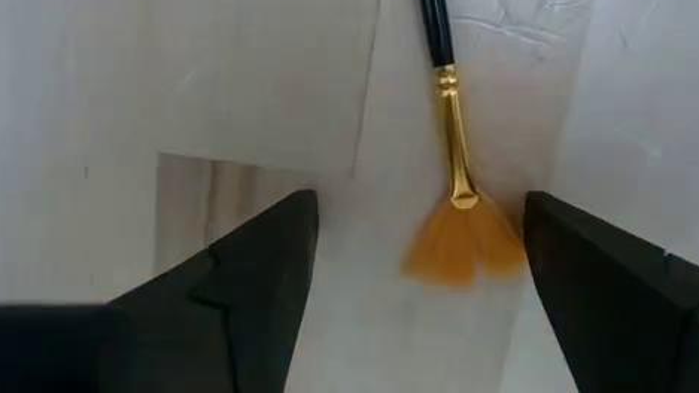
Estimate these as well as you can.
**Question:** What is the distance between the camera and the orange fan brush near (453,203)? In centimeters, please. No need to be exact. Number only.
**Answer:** 10

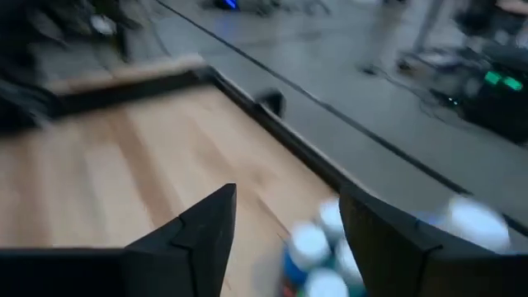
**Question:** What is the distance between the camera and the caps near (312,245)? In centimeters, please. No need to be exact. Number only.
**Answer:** 19

